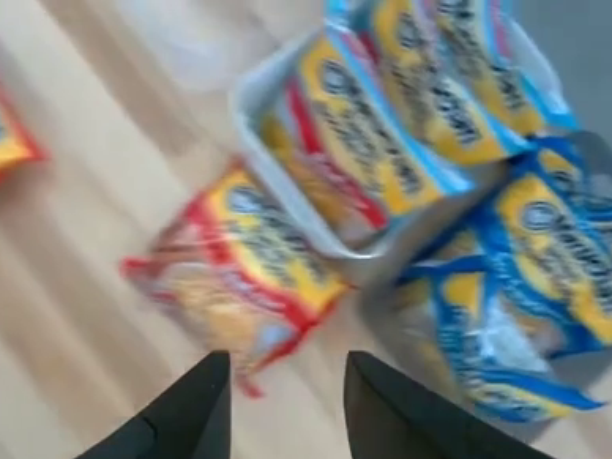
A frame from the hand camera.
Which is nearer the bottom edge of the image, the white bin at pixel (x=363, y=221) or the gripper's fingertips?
the gripper's fingertips
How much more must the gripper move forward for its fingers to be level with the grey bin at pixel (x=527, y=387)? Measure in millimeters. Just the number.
167
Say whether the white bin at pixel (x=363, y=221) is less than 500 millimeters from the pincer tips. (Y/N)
Y
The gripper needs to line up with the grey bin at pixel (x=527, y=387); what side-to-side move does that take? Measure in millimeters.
right by 160
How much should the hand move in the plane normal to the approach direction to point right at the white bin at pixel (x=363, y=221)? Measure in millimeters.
right by 68, down by 22
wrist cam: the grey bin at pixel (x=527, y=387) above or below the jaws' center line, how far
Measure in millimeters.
down by 107
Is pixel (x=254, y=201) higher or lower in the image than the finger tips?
higher
